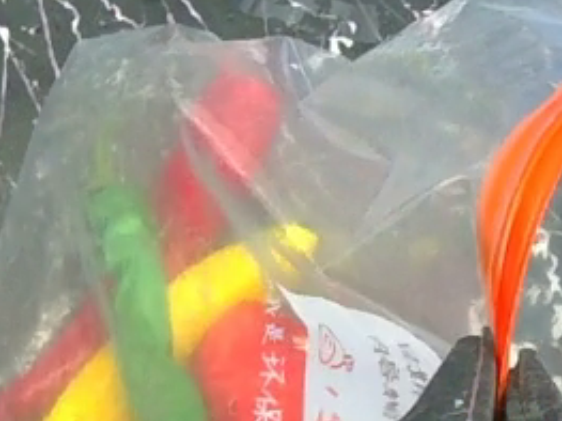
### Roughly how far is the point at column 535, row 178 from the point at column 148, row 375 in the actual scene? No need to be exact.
Approx. 0.24 m

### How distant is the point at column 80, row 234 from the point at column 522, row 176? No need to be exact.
Approx. 0.26 m

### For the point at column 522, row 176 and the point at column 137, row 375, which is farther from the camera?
The point at column 137, row 375

